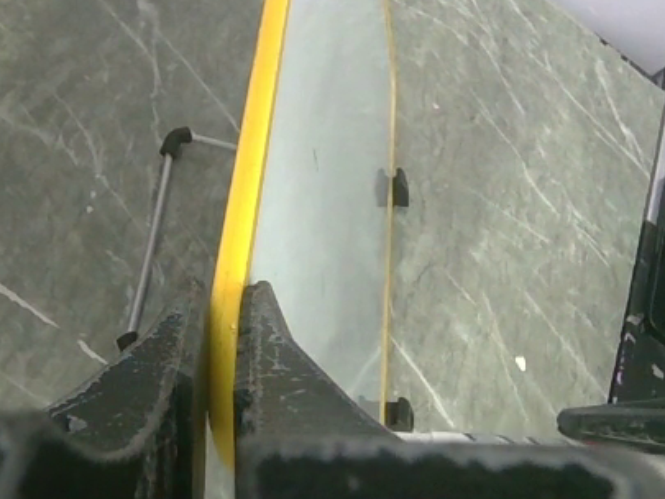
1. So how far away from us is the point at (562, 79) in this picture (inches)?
27.6 in
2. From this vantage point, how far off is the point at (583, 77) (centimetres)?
71.7 cm
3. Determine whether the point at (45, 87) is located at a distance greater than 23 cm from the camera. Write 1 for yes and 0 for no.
1
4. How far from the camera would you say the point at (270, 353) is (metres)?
0.102 m
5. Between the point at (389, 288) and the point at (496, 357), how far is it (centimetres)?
8.8 cm
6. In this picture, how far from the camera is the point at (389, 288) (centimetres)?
48.0 cm
